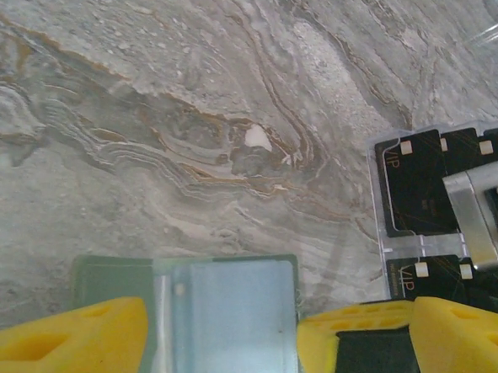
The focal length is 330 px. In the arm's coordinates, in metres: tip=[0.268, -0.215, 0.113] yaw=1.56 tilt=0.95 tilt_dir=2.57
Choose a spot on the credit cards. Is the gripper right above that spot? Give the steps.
Credit cards: pixel (417, 178)
Spot straight below the gripper: (163, 307)
Offset right in the picture ≈ 0.189 m
Offset up in the picture ≈ 0.101 m
Picture right, in the arm's axes = (cos(yaw), sin(yaw)) = (cos(1.56), sin(1.56)) = (0.011, 1.000)
Picture up, in the arm's axes = (-sin(yaw), cos(yaw)) = (-1.000, 0.011)
Move = offset right * picture right + offset up * picture up = 0.189 * (0.011, 1.000) + 0.101 * (-1.000, 0.011) = (-0.099, 0.190) m
Target = tip + move = (0.268, -0.215) + (-0.099, 0.190) = (0.169, -0.025) m
Length of the move = sqrt((-0.099)^2 + 0.190^2) = 0.214 m
Lined up (within 0.02 m)? 0.214 >= 0.02, so no
